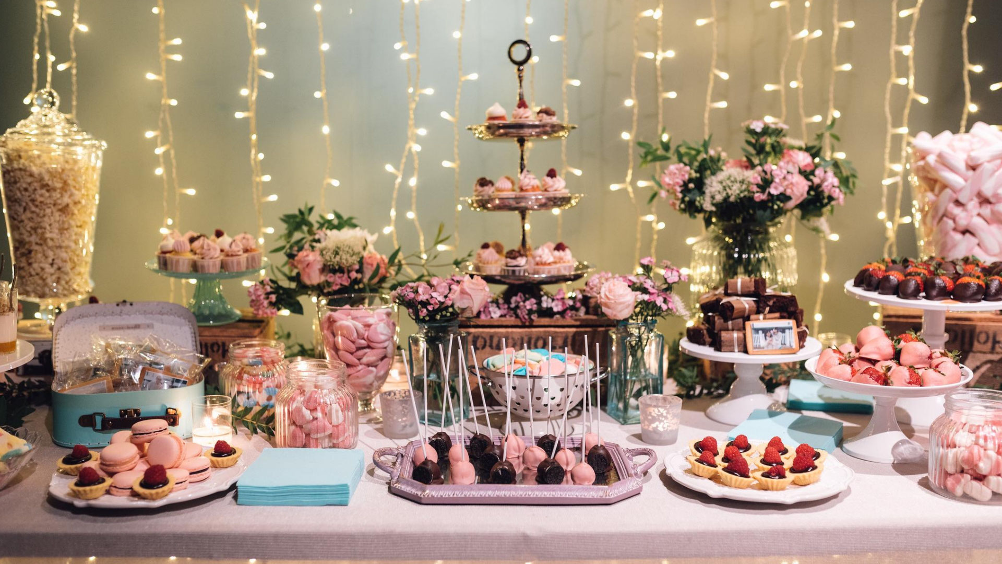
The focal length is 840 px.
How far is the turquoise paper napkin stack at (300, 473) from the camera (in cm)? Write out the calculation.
Edge pixels: (240, 476), (361, 476)
Physical size ~ 23.8 cm
Size in the image = 361 - 240 = 121 px
Depth = focal length * physical size / size in the image = 840 * 23.8 / 121 = 165.2 cm
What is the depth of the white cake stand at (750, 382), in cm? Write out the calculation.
Edge pixels: (680, 349), (822, 348)
Physical size ~ 37.8 cm
Size in the image = sqrt((822 - 680)**2 + (349 - 348)**2) = 142 px
Depth = focal length * physical size / size in the image = 840 * 37.8 / 142 = 223.6 cm
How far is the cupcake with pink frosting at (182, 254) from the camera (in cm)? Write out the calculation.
Edge pixels: (181, 236), (181, 272)
Physical size ~ 10.9 cm
Size in the image = 272 - 236 = 36 px
Depth = focal length * physical size / size in the image = 840 * 10.9 / 36 = 254.3 cm
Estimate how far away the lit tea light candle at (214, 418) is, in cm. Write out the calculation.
Edge pixels: (212, 394), (212, 446)
Physical size ~ 11.4 cm
Size in the image = 446 - 394 = 52 px
Depth = focal length * physical size / size in the image = 840 * 11.4 / 52 = 184.2 cm
